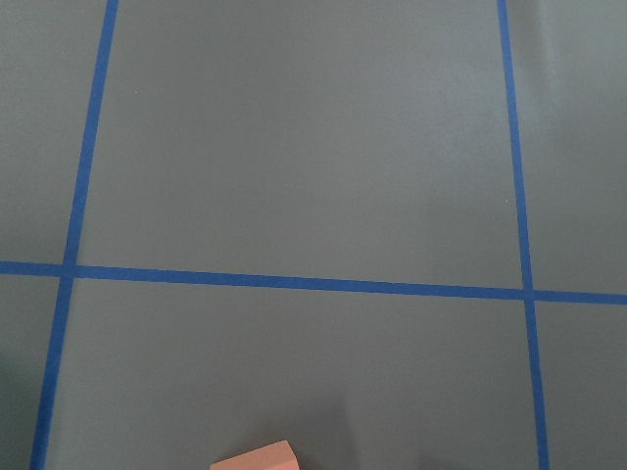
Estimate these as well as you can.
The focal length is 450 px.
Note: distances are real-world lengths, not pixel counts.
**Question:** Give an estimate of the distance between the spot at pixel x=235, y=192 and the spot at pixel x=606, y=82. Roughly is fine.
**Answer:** 17 inches

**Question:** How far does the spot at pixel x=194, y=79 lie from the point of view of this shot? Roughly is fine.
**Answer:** 16 inches

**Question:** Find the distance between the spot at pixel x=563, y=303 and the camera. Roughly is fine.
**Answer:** 17 inches

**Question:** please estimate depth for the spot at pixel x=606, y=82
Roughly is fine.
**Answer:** 20 inches

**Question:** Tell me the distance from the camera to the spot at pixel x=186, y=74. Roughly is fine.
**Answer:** 16 inches

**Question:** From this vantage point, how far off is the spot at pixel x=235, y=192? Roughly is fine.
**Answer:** 16 inches

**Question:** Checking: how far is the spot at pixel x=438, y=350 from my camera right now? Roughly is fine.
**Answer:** 16 inches

